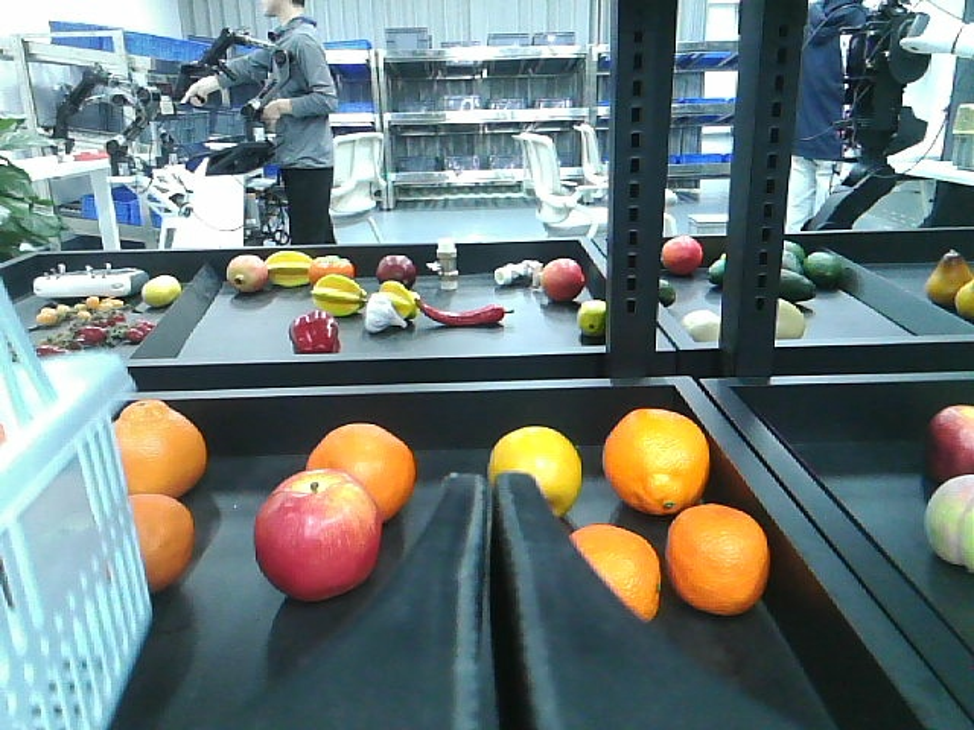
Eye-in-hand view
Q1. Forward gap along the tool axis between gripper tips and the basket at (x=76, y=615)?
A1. Approximately 22 centimetres

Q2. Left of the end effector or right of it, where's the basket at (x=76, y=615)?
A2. Left

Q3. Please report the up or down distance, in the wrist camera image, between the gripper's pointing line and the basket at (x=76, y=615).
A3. Down 20 centimetres

